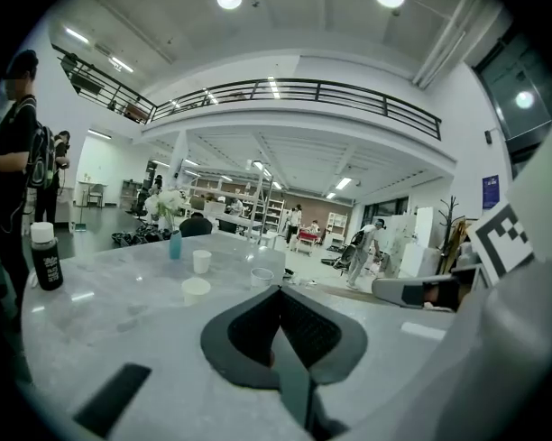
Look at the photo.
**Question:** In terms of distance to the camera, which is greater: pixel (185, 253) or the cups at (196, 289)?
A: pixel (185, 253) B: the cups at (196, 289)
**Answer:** A

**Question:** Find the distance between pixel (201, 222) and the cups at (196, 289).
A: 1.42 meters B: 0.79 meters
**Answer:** A

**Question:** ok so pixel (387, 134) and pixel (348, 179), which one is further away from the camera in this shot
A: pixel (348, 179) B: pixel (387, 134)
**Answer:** A

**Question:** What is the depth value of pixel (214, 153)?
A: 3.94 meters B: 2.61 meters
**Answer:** A

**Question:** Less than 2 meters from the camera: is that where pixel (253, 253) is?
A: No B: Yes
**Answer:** B

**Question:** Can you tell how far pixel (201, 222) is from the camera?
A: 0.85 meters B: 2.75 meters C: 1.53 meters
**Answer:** C

